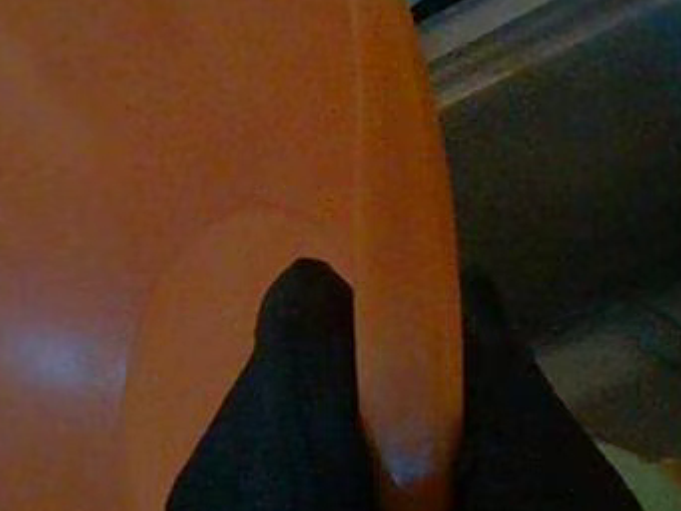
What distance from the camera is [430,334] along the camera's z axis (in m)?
0.066

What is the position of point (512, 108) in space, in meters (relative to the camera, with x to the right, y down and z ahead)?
(0.080, -0.069, 0.373)

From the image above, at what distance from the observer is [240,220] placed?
16.6 cm

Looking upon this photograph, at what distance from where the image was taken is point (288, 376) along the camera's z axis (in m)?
0.069

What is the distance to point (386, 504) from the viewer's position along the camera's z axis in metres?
0.064

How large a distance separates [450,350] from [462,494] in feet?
0.037

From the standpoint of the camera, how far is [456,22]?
0.418m

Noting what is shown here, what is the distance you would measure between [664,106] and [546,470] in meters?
0.349

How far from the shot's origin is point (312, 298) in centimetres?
8.0

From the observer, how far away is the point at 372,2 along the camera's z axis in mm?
80

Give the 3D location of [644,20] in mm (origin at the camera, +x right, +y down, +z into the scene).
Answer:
(137, -106, 359)

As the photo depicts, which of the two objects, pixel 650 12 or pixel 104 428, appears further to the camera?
pixel 650 12

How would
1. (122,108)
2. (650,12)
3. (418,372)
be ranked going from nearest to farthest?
1. (418,372)
2. (122,108)
3. (650,12)

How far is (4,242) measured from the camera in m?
0.193

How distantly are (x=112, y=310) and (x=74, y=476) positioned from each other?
0.039m

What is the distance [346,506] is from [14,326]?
15.6 centimetres

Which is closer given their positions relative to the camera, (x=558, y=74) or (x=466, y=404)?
(x=466, y=404)

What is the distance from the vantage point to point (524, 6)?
1.324 feet

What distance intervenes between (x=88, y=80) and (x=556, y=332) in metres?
0.319

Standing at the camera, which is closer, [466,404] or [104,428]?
[466,404]

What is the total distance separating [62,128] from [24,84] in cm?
1.3

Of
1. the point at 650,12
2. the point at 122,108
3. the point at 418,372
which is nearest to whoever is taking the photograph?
the point at 418,372

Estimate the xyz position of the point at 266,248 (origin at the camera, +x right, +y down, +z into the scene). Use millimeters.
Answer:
(-15, -2, 159)
